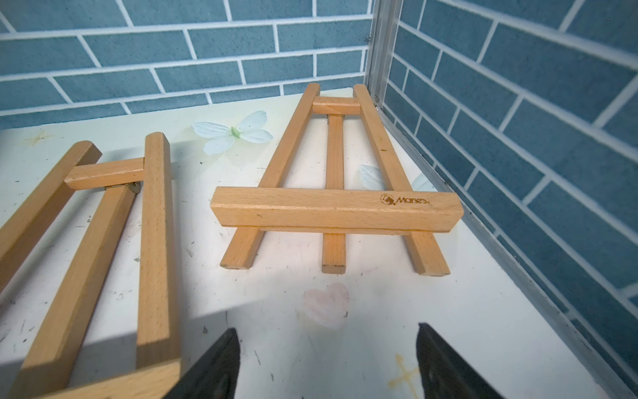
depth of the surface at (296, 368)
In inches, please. 5.8 in
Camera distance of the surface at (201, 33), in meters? 0.321 m
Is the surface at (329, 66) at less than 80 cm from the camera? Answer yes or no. Yes
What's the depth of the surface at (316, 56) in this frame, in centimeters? 38.9 cm
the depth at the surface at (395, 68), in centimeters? 39.5 cm
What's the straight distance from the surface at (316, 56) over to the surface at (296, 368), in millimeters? 419 mm
